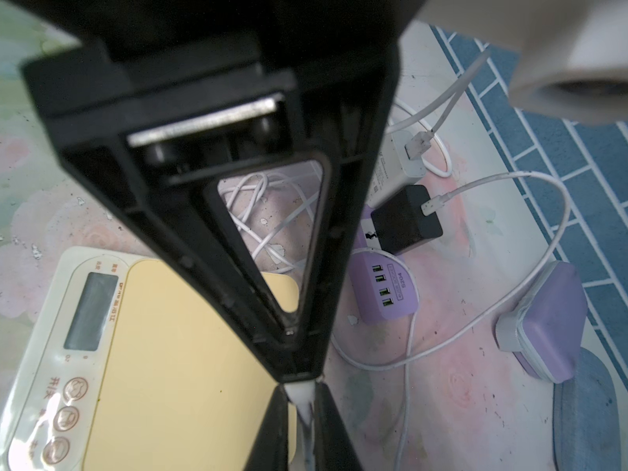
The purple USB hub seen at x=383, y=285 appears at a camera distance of 10 in.
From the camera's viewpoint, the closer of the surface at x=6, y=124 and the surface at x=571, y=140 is the surface at x=6, y=124.
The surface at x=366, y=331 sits 11 in from the camera.
